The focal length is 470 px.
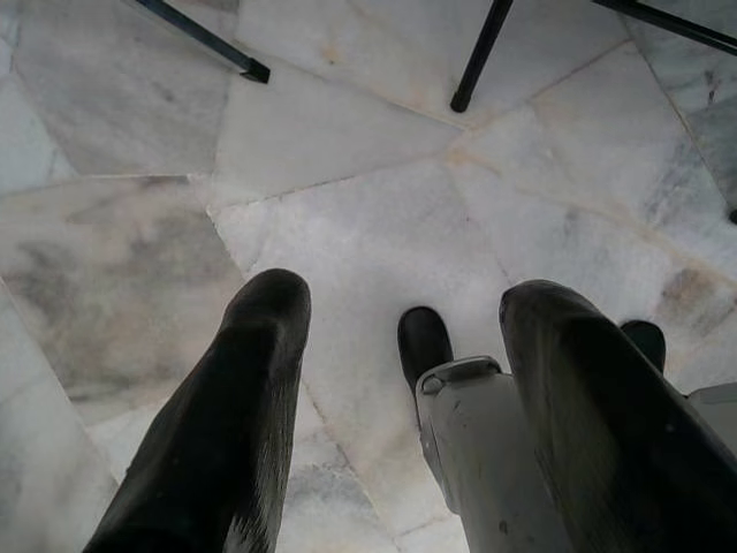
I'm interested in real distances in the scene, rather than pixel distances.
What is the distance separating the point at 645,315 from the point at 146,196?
711 mm

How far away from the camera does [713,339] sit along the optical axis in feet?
2.09

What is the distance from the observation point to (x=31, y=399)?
0.66 meters

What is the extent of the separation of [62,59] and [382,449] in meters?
0.71

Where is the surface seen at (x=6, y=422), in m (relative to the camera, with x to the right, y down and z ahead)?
(-0.524, 0.207, 0.664)

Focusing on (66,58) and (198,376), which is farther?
(66,58)

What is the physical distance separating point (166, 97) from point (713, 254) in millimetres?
787

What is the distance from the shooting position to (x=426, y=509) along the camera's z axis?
64.4 centimetres

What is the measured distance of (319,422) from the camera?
25.47 inches

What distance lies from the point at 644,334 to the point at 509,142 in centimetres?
31.7

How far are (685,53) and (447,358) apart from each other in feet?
1.74

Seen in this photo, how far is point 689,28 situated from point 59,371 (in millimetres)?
875

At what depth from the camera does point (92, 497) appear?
66.2 cm

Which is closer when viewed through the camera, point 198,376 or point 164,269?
point 198,376

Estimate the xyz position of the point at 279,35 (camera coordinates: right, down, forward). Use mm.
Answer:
(-131, -336, 646)

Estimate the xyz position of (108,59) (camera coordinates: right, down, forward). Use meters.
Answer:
(-0.373, -0.307, 0.654)

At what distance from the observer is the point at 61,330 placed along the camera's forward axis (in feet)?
2.17

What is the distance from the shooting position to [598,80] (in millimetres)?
639

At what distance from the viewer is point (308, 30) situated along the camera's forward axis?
2.118 feet

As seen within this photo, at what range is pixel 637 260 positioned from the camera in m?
0.64
